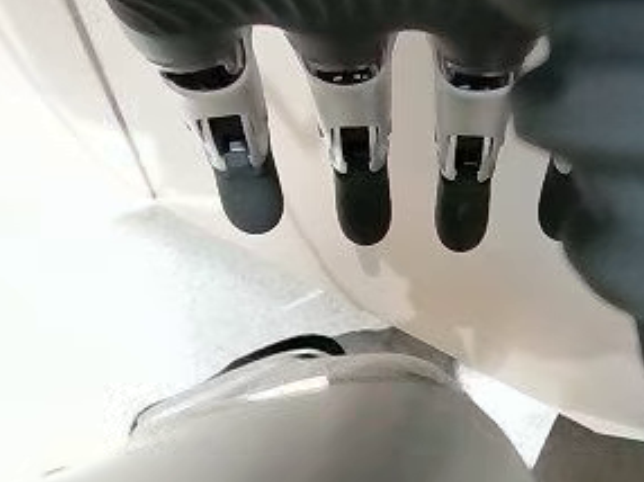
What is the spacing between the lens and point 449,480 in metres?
0.144

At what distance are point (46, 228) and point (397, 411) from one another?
0.535 meters

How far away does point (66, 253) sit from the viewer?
0.646 meters

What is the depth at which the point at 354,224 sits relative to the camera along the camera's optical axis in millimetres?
185

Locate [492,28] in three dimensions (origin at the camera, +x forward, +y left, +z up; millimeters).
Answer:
(99, -23, 28)

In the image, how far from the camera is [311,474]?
145mm

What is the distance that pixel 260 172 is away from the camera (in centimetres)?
16.5

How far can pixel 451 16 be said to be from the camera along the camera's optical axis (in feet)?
0.311

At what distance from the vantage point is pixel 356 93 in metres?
0.152

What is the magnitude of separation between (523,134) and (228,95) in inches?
3.56

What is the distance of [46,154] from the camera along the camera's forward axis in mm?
650

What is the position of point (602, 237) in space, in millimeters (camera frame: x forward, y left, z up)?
(62, -25, 0)

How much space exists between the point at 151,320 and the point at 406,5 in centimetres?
59.1

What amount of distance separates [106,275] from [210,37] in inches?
22.26

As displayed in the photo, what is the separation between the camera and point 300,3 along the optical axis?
0.095 meters

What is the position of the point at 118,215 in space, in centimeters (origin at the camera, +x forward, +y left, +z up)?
(65.5, 17.4, 1.8)

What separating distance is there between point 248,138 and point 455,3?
0.246ft
